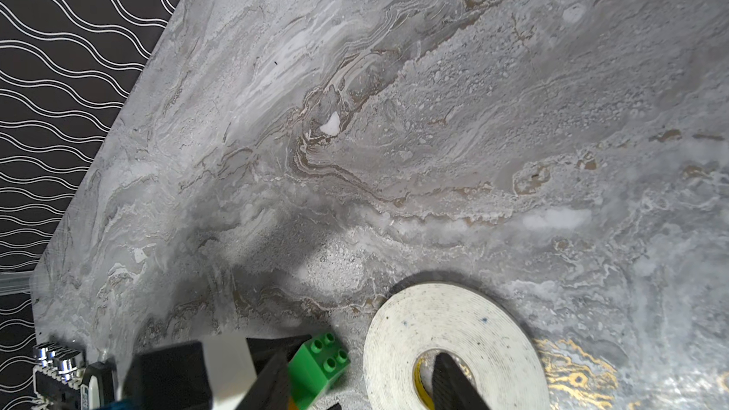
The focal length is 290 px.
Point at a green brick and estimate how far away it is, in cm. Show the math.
Pixel: (318, 364)
Edges: (296, 352), (330, 386)
Size in pixels = √((330 - 296)² + (386 - 352)²) = 48 px
Real size ≈ 3.5 cm
Distance = focal length × real size / size in pixels = 290 × 3.5 / 48 = 21.1 cm
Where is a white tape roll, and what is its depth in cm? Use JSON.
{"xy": [437, 315], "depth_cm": 19.7}
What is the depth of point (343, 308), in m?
0.246
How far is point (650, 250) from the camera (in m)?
0.153
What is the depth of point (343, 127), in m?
0.254
